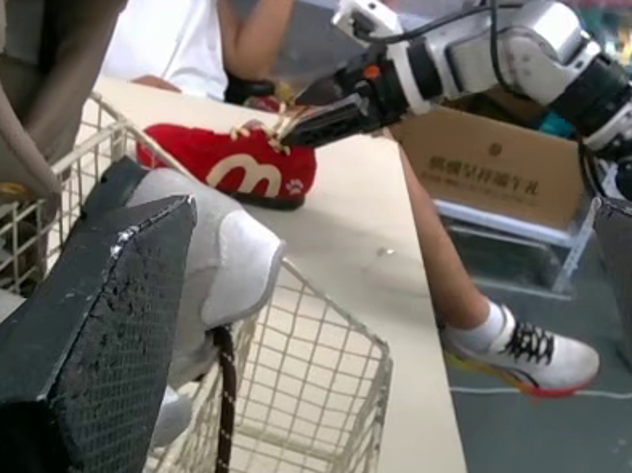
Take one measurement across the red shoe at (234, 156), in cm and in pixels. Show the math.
Real size ~ 14.7 cm
Endpoints: (161, 124), (309, 189)
Size in pixels = sqrt((309 - 161)**2 + (189 - 124)**2) = 162 px
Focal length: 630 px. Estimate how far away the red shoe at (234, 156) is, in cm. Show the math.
Distance from the camera = focal length * real size / size in pixels = 630 * 14.7 / 162 = 57.2 cm
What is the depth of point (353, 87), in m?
0.52
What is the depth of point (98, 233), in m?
0.08
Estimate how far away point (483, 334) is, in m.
1.02
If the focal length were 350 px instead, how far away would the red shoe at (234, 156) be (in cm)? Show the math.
Distance from the camera = focal length * real size / size in pixels = 350 * 14.7 / 162 = 31.8 cm
